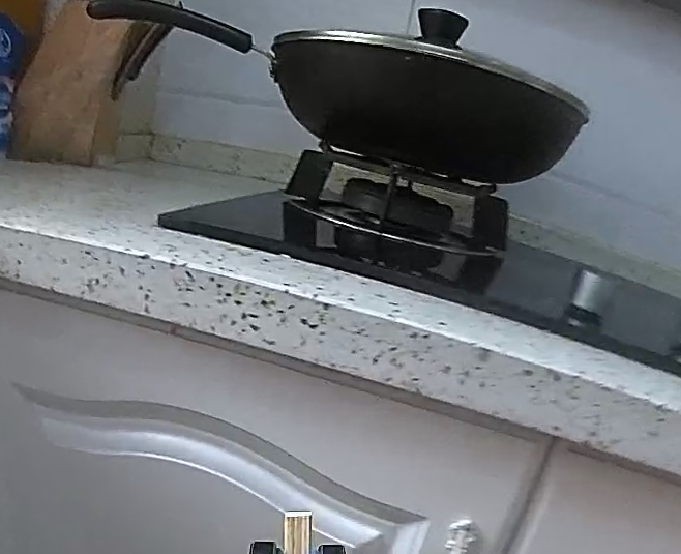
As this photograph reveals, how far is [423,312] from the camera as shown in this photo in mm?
382

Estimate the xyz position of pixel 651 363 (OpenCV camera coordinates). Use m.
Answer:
(0.217, 0.051, 0.405)

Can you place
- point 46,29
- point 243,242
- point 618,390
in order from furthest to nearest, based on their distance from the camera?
point 46,29 > point 243,242 > point 618,390

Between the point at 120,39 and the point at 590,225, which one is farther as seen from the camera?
the point at 590,225

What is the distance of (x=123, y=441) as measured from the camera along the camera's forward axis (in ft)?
1.42

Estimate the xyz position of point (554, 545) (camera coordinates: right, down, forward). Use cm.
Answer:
(14.8, 17.3, 38.5)

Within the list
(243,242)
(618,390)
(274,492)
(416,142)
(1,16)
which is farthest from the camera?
(1,16)

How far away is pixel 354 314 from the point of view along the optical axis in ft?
1.18

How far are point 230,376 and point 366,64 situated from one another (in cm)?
28.1

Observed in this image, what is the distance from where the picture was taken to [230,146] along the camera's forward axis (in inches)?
37.83

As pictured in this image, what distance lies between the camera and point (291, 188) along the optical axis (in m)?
0.69

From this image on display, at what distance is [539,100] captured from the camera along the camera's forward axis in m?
0.51

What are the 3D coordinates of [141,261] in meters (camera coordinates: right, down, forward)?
(-0.121, -0.012, 0.379)

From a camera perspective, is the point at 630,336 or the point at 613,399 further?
the point at 630,336

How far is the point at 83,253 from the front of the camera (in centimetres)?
38.5

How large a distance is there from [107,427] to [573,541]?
34.1 cm

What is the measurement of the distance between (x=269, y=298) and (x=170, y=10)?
0.39 metres

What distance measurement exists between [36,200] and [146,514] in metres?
0.28

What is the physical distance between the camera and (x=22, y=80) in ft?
2.40

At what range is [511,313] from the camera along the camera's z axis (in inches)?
16.71

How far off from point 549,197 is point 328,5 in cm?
42.1

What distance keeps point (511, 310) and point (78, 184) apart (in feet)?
1.42

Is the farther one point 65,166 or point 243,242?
point 65,166
